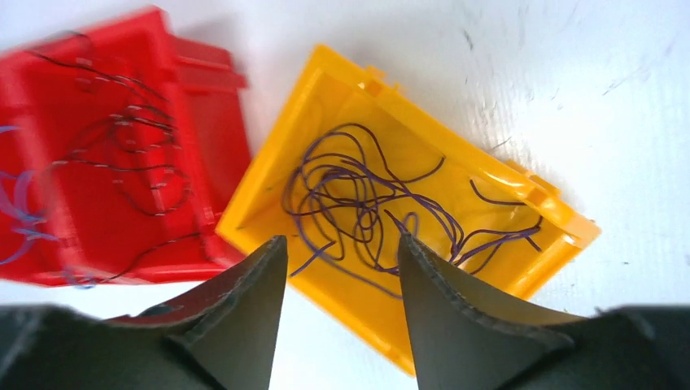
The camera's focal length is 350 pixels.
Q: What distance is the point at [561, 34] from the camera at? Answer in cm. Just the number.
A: 21
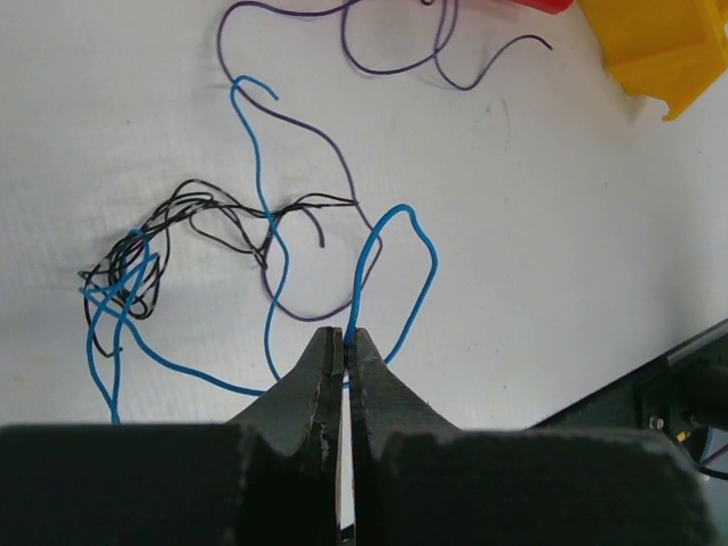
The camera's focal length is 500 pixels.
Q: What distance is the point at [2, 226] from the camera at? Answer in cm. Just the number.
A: 19
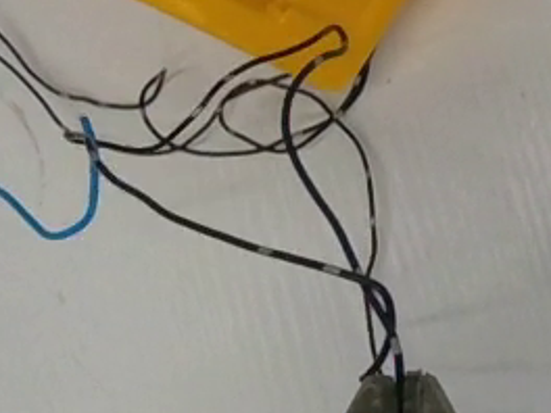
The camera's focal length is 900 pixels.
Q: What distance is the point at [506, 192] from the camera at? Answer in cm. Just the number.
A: 25
